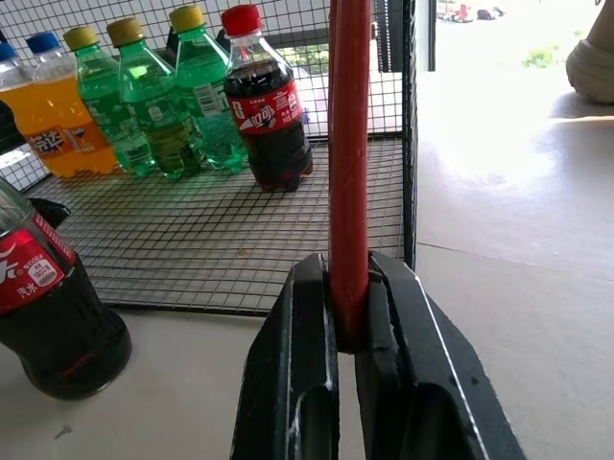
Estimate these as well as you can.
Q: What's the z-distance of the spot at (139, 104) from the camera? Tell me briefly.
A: Roughly 37 centimeters.
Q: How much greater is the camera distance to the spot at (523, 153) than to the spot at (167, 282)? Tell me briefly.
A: Looks like 6 centimeters.
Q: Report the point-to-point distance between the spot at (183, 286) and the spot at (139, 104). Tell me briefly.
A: My estimate is 20 centimeters.
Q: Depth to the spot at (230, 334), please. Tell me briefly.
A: Close to 25 centimeters.
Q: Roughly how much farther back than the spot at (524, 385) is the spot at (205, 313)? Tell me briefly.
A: The spot at (205, 313) is 8 centimeters farther back.
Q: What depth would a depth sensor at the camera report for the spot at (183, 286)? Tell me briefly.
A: Approximately 29 centimeters.
